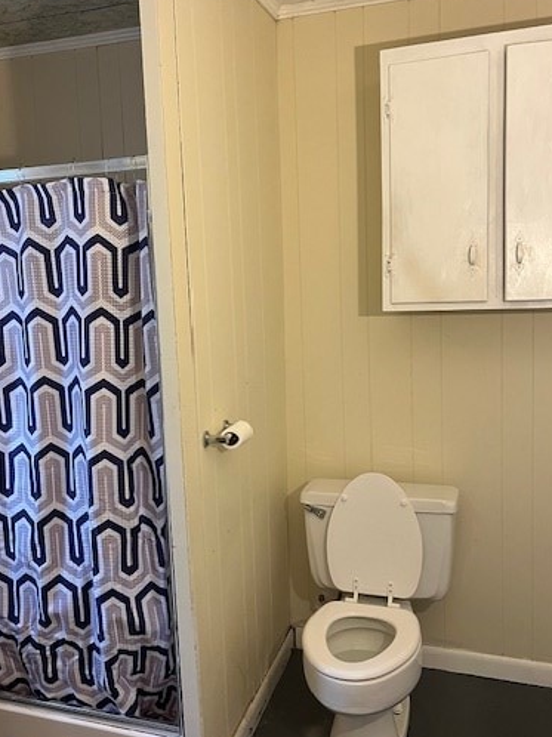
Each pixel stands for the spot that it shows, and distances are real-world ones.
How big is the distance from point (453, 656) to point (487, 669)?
12 centimetres

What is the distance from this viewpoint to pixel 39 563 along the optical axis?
2.06m

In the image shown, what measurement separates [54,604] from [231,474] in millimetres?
630

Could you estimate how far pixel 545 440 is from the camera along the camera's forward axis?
2.40 metres

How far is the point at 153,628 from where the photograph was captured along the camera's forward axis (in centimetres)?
202

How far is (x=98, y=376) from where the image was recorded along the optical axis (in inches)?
74.6

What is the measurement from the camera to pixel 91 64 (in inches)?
102

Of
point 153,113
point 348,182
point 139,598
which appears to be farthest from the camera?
point 348,182

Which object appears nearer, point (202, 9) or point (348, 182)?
point (202, 9)

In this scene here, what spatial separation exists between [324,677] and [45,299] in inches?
49.7

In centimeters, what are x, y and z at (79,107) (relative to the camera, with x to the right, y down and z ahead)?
(-72, -95, 261)

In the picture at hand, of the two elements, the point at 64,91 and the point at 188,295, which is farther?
the point at 64,91

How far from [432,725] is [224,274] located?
154 centimetres

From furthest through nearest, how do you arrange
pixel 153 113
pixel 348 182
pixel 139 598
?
1. pixel 348 182
2. pixel 139 598
3. pixel 153 113

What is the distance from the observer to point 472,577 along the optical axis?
8.34 ft

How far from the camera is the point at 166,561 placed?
1.98m

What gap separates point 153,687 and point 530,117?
193cm

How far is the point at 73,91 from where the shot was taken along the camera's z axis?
2.61 m

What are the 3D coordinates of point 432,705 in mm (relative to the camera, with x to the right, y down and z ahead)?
(513, 1102, 2416)

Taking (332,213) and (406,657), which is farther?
(332,213)

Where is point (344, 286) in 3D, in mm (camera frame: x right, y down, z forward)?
(234, -284, 2507)

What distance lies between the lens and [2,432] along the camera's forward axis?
2.02 meters

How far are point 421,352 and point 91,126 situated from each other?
4.71 ft
